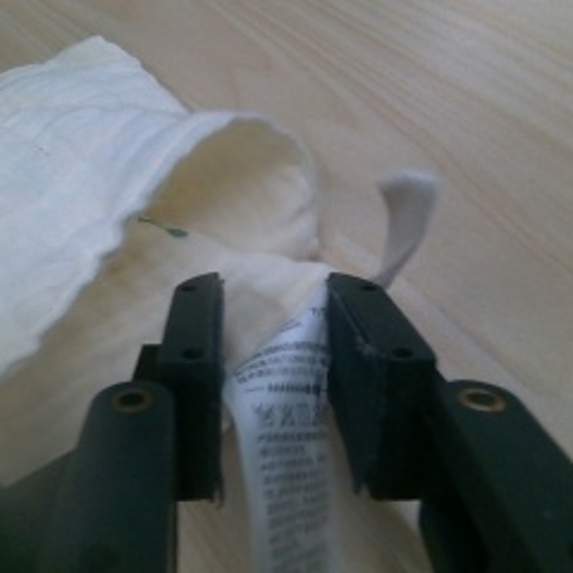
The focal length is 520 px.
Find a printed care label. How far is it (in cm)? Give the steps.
Location: (285, 430)
Edge pixels: (238, 431), (329, 429)
Size in pixels = sqrt((329 - 238)**2 + (431 - 429)**2) = 91 px
Physical size ~ 1.6 cm
Depth = focal length * physical size / size in pixels = 520 * 1.6 / 91 = 9.1 cm
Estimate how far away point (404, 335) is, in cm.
7.8
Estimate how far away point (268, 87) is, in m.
0.17
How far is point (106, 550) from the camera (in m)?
0.05
